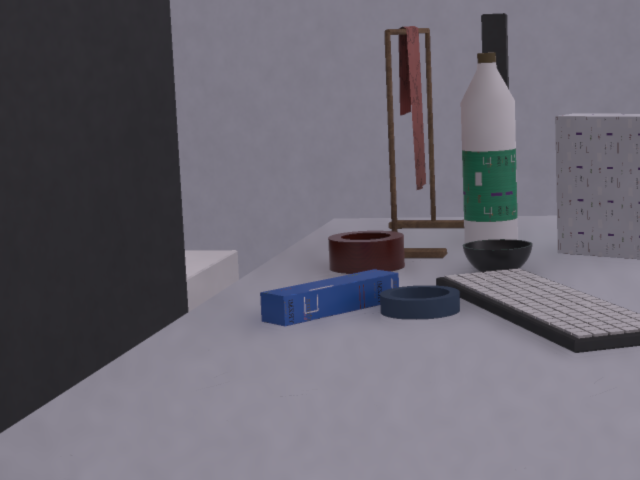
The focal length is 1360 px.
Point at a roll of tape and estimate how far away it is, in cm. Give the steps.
Pixel: (420, 309)
Endpoints: (380, 302), (459, 302)
Size in the image = 459 - 380 = 79 px
Real size ~ 9.8 cm
Distance = focal length * real size / size in the image = 1360 * 9.8 / 79 = 168.7 cm
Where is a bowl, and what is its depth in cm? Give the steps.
Pixel: (497, 254)
Endpoints: (466, 257), (530, 252)
Size in the image = sqrt((530 - 466)**2 + (257 - 252)**2) = 64 px
Real size ~ 9.2 cm
Distance = focal length * real size / size in the image = 1360 * 9.2 / 64 = 195.5 cm
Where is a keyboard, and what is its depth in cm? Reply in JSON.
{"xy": [549, 309], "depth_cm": 161.9}
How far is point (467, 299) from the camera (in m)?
1.77
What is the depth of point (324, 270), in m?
2.06
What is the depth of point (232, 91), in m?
5.55
